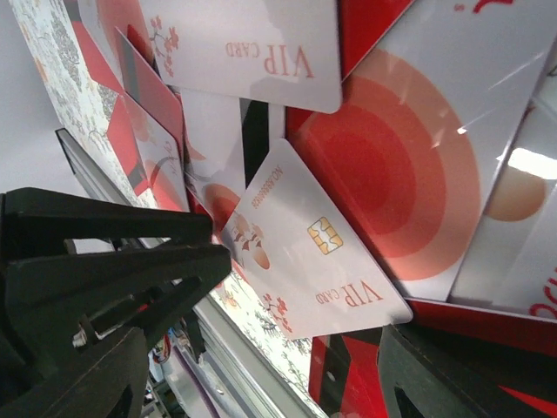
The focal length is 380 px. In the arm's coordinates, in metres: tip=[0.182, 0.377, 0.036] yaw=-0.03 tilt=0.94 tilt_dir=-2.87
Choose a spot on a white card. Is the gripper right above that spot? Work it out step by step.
White card: at (316, 276)
Going straight down, the gripper lands at: (342, 294)
Error right in the picture: about -0.011 m
Error up in the picture: about -0.002 m
Picture right, in the arm's axes = (cos(yaw), sin(yaw)) = (cos(-0.03), sin(-0.03)) = (1.000, -0.030)
Picture up, in the arm's axes = (-sin(yaw), cos(yaw)) = (0.030, 1.000)
Move = error right * picture right + error up * picture up = -0.011 * (1.000, -0.030) + (-0.002) * (0.030, 1.000) = (-0.011, -0.002) m
Goal = tip + move = (0.182, 0.377) + (-0.011, -0.002) = (0.171, 0.375) m
Distance to move = sqrt((-0.011)^2 + (-0.002)^2) = 0.011 m
Lined up (within 0.02 m)? 0.011 < 0.02, so yes
